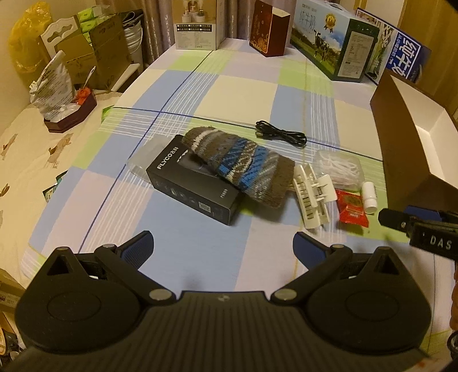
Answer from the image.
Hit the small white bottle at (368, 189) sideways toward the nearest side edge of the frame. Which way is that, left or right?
Right
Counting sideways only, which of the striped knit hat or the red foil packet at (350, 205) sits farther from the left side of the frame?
The red foil packet
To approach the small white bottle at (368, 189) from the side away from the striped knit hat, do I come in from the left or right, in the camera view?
Right
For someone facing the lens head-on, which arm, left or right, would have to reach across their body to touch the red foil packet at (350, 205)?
Right
